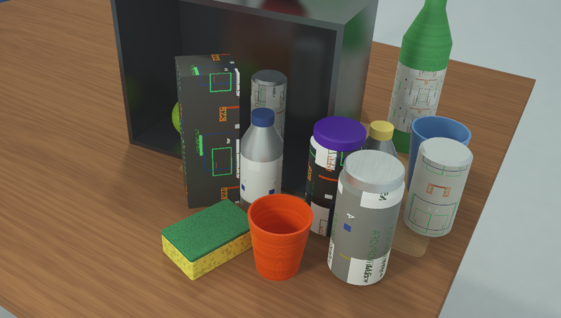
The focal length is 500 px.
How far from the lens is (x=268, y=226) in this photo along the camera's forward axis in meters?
0.617

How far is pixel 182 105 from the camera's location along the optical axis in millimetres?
610

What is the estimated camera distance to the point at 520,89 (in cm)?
109.6

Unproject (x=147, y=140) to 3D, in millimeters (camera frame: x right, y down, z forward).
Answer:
(-219, -30, 827)

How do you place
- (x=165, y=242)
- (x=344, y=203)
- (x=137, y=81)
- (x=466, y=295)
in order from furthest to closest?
(x=466, y=295) → (x=137, y=81) → (x=165, y=242) → (x=344, y=203)

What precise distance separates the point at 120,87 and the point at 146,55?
0.239 meters

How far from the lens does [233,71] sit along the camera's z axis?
60.7 cm

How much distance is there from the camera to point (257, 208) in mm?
593

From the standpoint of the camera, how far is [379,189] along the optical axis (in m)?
0.515

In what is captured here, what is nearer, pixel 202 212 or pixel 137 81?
pixel 202 212

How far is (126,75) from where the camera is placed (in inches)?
30.22

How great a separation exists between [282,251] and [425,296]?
17.9cm

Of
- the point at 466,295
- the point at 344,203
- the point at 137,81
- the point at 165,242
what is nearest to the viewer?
the point at 344,203

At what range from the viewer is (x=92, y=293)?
56.6cm

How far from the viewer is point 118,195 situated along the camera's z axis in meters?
0.716

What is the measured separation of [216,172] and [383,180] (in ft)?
0.824

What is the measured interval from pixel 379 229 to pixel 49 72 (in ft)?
2.697

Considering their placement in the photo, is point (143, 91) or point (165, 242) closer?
point (165, 242)

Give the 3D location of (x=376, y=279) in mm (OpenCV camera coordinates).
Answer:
(114, 143, 592)

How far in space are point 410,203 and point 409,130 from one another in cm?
19.4

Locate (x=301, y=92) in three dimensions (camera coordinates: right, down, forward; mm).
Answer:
(34, -110, 826)

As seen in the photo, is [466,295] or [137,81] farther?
[466,295]

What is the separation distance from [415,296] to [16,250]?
1.594 feet
